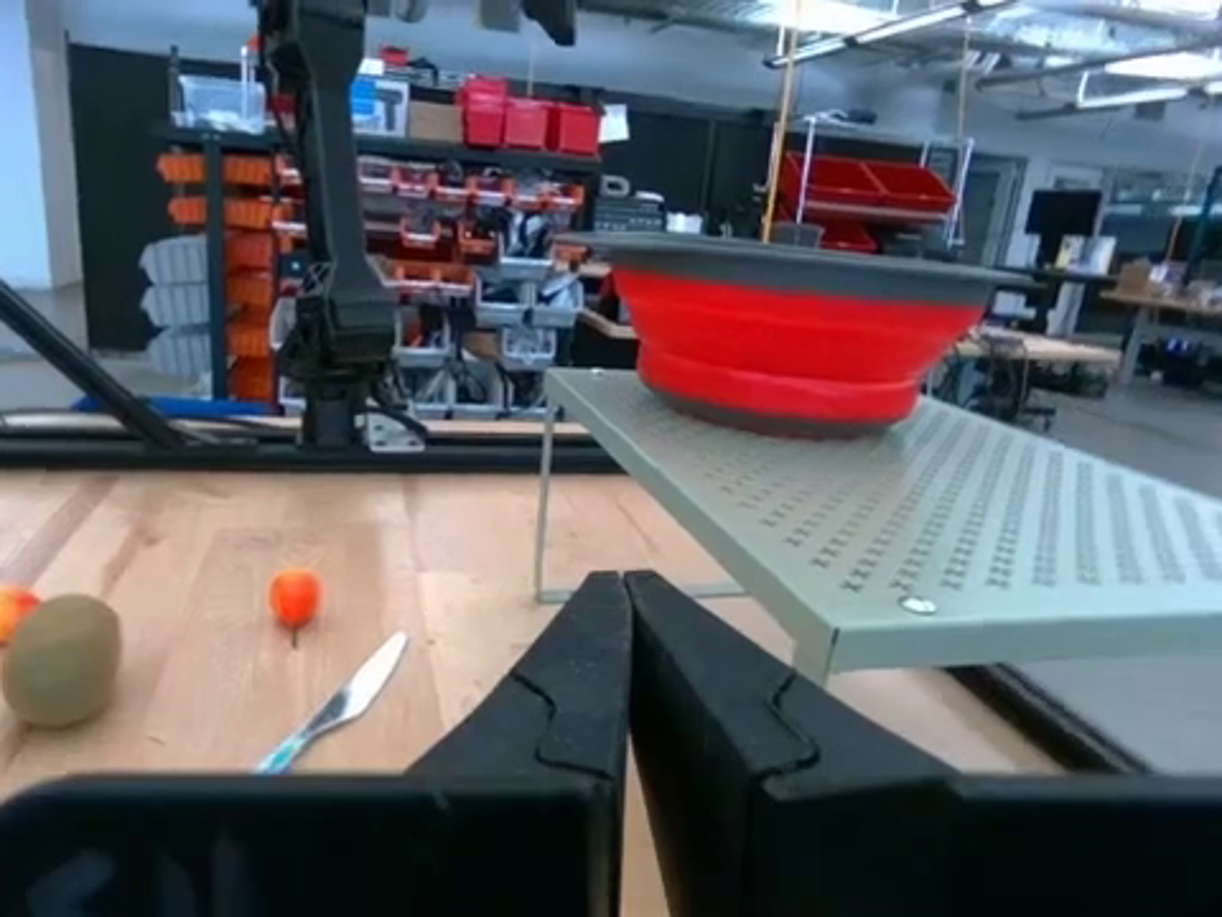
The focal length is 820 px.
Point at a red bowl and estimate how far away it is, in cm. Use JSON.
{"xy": [793, 334], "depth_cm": 34.6}
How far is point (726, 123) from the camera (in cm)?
498.3
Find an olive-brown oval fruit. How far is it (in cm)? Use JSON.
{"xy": [62, 658], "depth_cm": 36.4}
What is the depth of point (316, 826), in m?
0.034
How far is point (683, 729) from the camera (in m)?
0.074
